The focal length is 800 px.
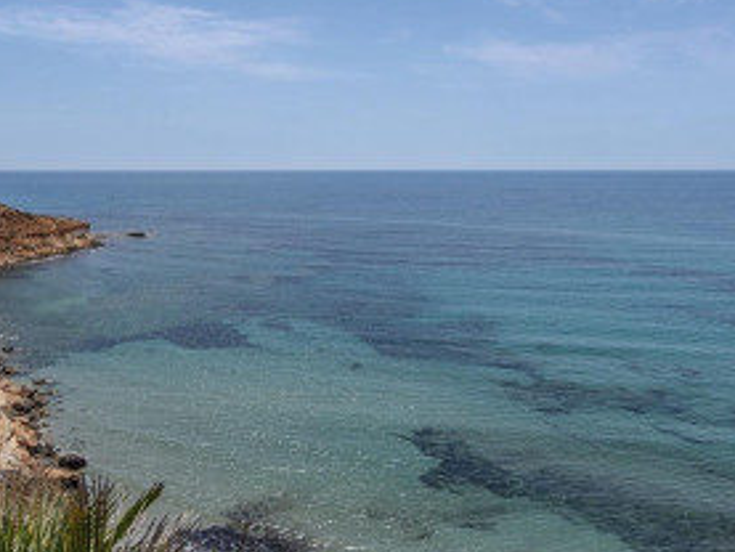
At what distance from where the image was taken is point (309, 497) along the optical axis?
19.4 meters

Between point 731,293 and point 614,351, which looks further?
point 731,293

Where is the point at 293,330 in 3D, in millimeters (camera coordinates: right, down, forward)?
(-3690, 2538, 38436)

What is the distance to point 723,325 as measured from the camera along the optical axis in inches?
1595

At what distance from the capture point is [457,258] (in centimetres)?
6612

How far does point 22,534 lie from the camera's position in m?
5.32

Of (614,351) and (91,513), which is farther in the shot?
(614,351)

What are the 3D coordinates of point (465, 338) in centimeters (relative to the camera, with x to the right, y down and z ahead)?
(414, 265, 3662)

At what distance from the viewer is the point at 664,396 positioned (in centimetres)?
2843

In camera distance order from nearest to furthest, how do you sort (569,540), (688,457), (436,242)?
(569,540), (688,457), (436,242)

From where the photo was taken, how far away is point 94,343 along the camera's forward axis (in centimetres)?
3543

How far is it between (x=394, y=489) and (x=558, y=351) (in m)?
16.1

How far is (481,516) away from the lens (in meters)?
19.0

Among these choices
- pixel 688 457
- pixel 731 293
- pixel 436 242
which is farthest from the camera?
pixel 436 242

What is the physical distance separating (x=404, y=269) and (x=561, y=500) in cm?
4052

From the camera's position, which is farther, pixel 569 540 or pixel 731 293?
pixel 731 293

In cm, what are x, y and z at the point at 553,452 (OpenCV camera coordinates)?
(488, 470, 2313)

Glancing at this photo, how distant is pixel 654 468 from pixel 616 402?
18.3 feet

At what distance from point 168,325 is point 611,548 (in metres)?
26.5

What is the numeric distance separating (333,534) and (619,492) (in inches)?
288

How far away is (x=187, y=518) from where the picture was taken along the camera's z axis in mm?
17733

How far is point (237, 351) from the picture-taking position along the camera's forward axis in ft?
111

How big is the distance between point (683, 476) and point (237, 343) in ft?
63.9
